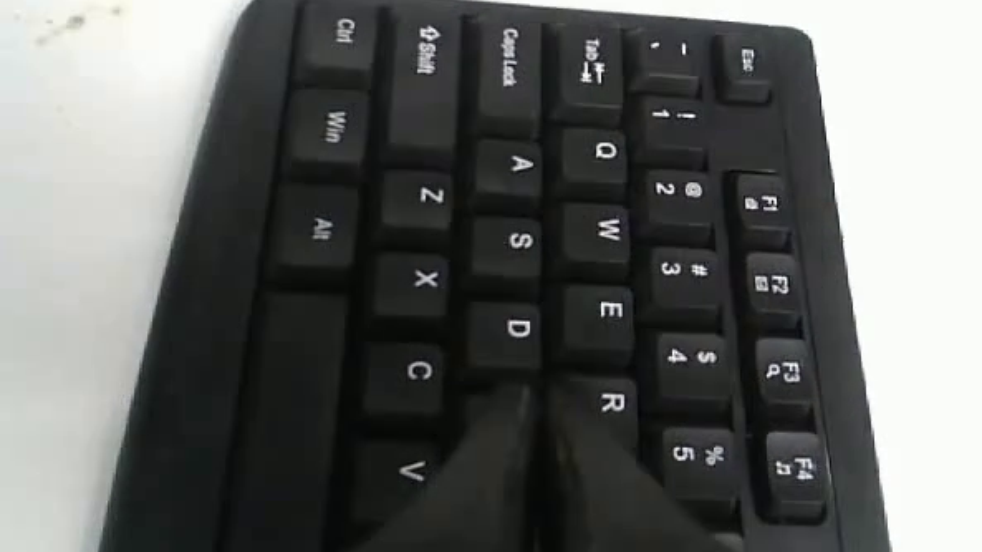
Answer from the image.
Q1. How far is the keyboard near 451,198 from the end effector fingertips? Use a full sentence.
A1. The gap between the jaw tips and the keyboard near 451,198 is about 72 millimetres.

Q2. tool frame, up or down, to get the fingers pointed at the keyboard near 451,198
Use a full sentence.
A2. In the end effector's frame, the vertical direction toward the keyboard near 451,198 is up.

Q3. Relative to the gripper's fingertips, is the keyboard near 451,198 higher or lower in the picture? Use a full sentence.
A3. In the picture, the keyboard near 451,198 appears higher than the gripper's fingertips.

